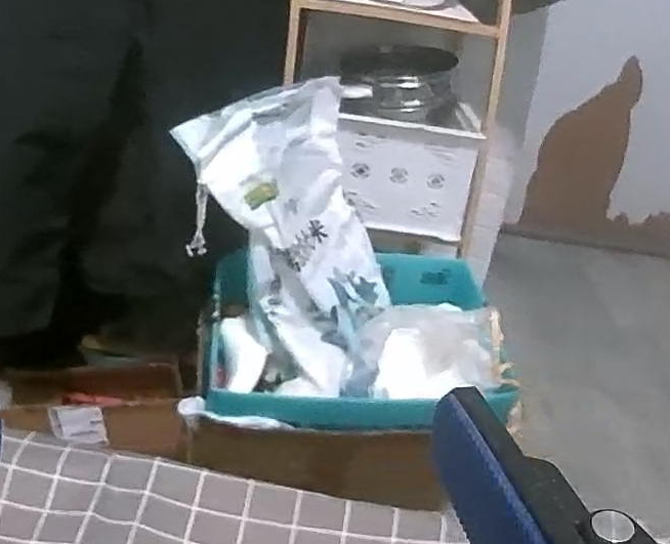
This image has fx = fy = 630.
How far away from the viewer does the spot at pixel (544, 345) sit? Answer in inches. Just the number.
55

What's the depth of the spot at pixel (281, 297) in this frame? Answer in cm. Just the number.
72

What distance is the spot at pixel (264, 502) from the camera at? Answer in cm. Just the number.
49

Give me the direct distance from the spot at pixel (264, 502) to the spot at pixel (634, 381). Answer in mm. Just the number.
1126

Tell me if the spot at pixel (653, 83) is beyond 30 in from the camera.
Yes

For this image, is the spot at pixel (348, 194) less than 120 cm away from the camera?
Yes

